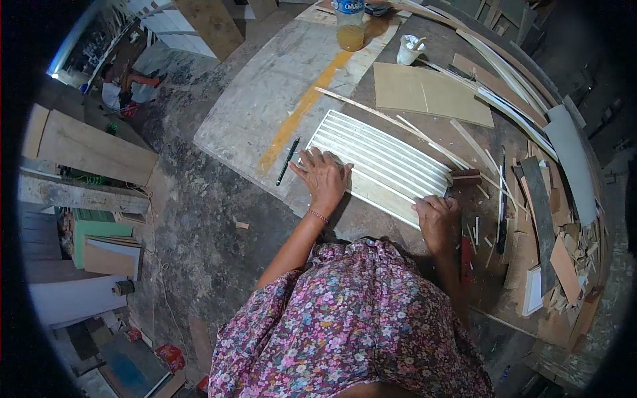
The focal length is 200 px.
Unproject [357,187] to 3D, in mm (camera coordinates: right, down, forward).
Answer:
(61, -41, 449)

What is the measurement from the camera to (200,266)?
145.2cm

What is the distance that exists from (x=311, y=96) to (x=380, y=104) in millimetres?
210

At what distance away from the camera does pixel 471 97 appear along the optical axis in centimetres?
43.7

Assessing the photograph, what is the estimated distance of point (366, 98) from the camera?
0.472 meters

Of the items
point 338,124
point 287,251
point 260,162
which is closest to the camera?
point 287,251

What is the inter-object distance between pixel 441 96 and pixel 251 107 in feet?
1.852

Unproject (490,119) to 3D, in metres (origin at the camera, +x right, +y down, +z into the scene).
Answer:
(0.490, -0.264, 0.435)

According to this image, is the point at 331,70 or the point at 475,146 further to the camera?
the point at 331,70

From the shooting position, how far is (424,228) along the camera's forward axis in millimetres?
373

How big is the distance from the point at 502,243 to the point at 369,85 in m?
0.560

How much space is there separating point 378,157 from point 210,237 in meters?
1.509

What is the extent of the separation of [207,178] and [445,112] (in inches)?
66.72

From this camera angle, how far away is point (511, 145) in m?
0.432

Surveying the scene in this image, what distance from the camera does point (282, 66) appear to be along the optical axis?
56.1 cm

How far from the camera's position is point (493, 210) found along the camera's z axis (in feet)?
1.380

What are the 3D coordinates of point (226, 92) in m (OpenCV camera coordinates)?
(-0.362, -0.398, 0.568)

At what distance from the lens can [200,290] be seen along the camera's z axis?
1439 millimetres

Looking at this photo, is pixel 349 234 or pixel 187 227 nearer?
pixel 349 234

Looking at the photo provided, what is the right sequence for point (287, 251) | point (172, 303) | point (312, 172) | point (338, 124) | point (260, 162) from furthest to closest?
point (172, 303) → point (260, 162) → point (338, 124) → point (312, 172) → point (287, 251)

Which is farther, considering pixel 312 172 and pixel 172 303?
pixel 172 303

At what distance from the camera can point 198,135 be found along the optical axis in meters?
0.567

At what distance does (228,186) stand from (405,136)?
140.3cm
